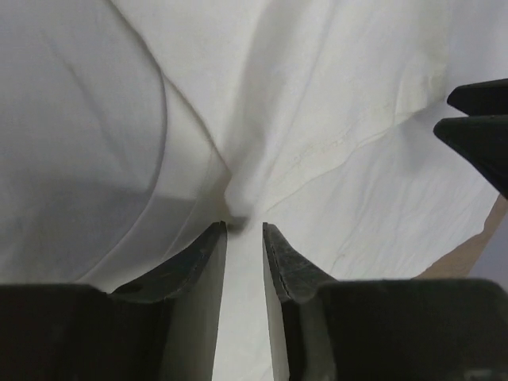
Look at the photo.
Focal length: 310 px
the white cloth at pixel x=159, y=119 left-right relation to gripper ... Left
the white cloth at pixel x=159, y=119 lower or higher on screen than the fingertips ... Higher
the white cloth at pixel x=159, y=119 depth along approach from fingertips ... 13 mm
